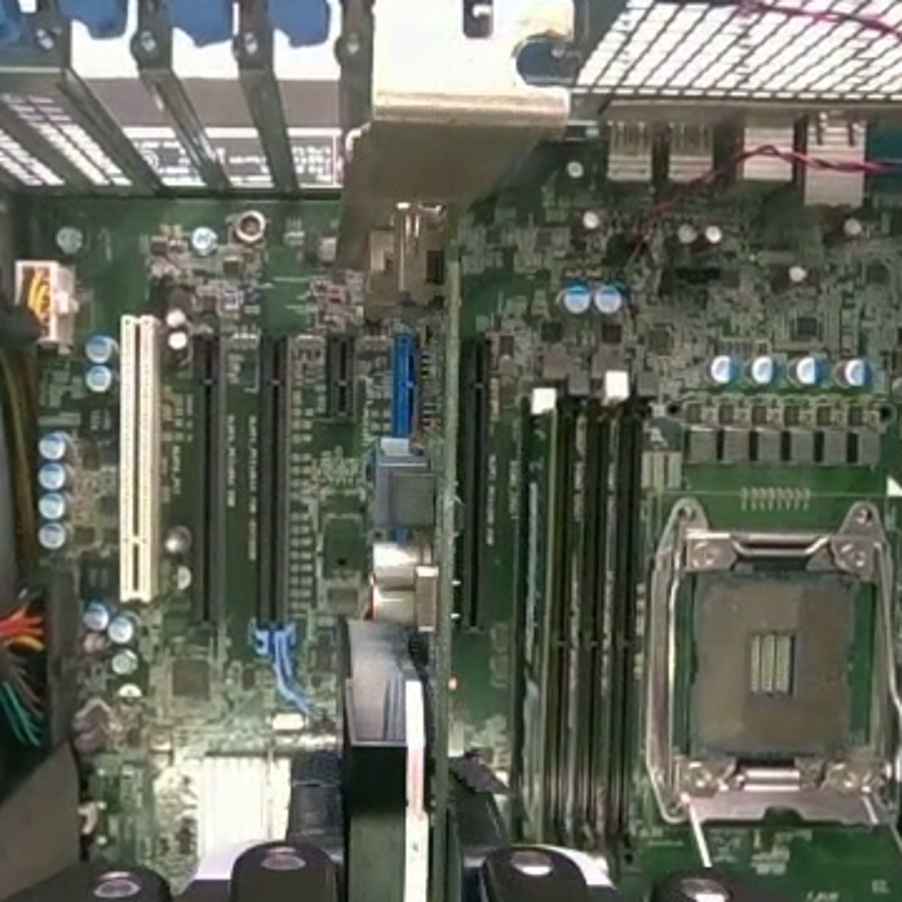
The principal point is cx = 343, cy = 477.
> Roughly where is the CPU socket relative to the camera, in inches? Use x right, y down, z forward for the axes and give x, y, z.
5.3, 2.1, 12.1
